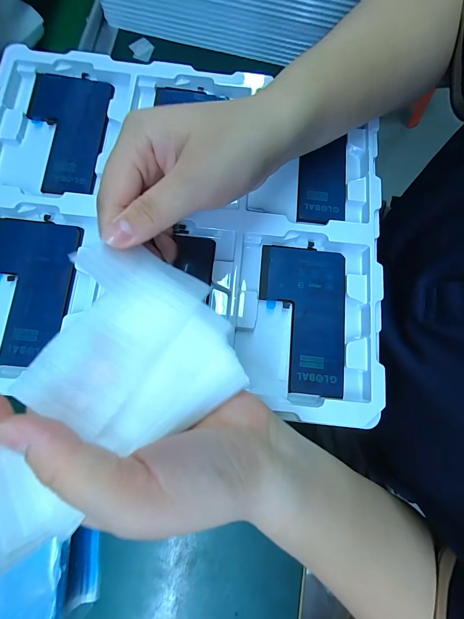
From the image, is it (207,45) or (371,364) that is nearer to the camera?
(371,364)

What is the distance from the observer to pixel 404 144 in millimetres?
499

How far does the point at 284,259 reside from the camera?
0.228 m

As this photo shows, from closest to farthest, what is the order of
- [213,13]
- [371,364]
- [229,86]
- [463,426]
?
[463,426]
[371,364]
[229,86]
[213,13]

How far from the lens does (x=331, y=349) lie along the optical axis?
0.213 m

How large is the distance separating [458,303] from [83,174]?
28.8 centimetres

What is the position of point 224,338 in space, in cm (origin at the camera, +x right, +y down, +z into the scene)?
(-0.4, 1.5, 15.3)

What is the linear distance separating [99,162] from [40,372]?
191 mm

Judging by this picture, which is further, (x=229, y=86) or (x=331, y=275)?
(x=229, y=86)

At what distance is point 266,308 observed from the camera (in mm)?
222

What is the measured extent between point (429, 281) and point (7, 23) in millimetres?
498

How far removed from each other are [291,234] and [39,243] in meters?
0.194

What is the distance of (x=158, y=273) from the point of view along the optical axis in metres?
0.165

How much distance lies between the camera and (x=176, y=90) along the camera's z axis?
0.258 metres

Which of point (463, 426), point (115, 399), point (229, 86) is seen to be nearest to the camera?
point (115, 399)

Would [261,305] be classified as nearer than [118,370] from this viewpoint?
No

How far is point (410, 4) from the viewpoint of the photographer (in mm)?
199

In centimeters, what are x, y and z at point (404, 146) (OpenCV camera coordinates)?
(29.4, -27.7, 50.0)

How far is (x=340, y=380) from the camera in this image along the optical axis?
21.1 cm

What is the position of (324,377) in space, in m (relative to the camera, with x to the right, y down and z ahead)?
(0.066, 0.048, 0.210)

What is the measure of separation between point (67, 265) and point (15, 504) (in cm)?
16.0

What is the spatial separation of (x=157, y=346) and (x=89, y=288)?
44 mm

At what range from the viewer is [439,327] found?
0.198m
